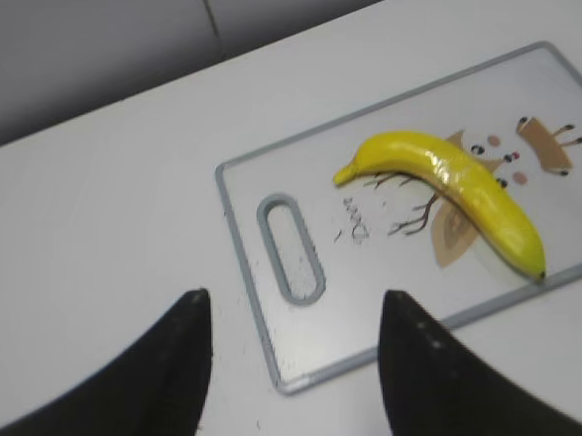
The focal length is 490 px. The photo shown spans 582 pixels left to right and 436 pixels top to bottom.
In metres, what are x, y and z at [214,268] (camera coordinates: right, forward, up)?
(-0.071, 0.456, -0.047)

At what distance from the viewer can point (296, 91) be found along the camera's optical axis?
530 millimetres

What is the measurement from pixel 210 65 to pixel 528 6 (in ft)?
1.225

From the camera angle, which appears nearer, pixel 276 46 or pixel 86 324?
pixel 86 324

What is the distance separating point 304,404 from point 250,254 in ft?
0.448

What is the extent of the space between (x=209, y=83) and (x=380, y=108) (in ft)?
0.674

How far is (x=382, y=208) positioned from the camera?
44.0 cm

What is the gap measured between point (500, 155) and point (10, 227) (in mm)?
505

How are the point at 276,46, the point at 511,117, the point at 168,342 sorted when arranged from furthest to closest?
the point at 276,46
the point at 511,117
the point at 168,342

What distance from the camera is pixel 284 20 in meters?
0.600

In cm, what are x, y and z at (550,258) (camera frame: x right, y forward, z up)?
(20.6, 39.2, -3.2)

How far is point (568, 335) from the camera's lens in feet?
1.213

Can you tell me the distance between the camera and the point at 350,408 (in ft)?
1.246

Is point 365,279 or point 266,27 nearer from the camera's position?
point 365,279

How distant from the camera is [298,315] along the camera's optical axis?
414mm

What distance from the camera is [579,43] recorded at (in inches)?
18.81

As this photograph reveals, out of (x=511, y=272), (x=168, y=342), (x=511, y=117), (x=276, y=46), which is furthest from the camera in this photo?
(x=276, y=46)

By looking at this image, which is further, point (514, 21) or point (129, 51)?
point (129, 51)

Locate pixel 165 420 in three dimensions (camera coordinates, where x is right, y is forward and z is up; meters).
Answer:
(-0.021, 0.083, -0.034)

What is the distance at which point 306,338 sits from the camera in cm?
40.5

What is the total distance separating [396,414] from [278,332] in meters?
0.312

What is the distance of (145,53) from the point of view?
0.580 metres

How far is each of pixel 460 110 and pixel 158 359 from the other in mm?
444
